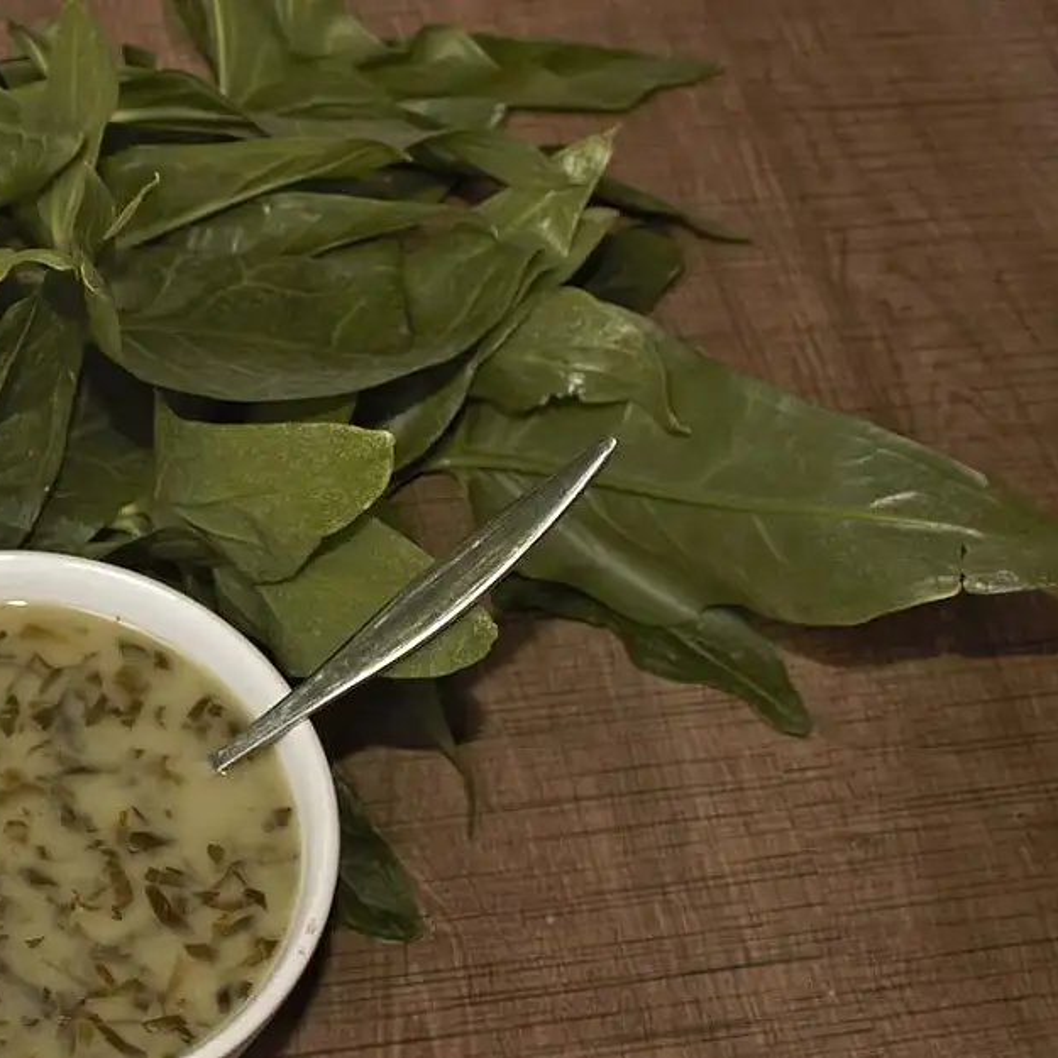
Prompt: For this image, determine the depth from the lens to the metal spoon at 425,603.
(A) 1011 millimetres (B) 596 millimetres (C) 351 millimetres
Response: (B) 596 millimetres

